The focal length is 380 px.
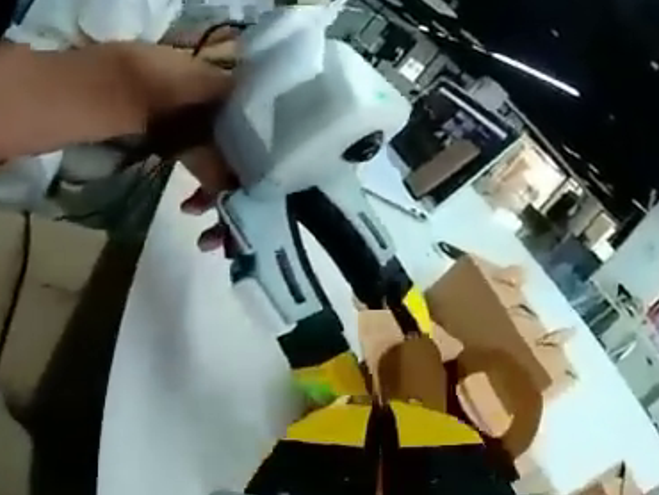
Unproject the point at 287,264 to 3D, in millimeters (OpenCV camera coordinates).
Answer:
(-20, 8, 175)

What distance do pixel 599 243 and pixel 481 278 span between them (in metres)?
5.23

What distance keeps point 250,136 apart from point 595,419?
0.68 meters

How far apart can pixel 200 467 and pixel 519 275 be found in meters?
0.40

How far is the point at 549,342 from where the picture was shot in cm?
33.9

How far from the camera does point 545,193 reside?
453.2cm

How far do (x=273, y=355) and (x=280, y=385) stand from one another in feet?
0.08

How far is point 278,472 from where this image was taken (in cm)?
6.9

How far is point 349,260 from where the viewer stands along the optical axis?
0.22 meters

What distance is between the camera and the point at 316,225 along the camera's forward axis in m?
0.22

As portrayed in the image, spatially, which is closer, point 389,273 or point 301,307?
point 301,307

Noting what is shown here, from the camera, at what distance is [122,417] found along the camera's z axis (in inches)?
6.30

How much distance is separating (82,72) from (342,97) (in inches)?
6.88

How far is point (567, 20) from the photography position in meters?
2.72

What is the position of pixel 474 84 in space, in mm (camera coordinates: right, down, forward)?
(2085, -2402, 4845)

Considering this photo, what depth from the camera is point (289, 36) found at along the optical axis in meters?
0.12

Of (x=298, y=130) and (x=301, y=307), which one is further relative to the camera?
(x=301, y=307)

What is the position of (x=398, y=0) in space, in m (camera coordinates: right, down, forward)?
(0.936, -3.768, 4.775)

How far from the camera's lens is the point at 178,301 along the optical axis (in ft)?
0.80

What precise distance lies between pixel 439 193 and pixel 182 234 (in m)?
0.52

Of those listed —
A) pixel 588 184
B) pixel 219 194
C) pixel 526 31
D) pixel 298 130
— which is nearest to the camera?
pixel 298 130

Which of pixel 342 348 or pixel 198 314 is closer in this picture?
pixel 342 348

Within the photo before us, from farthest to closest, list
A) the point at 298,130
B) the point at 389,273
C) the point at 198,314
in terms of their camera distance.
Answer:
1. the point at 198,314
2. the point at 389,273
3. the point at 298,130
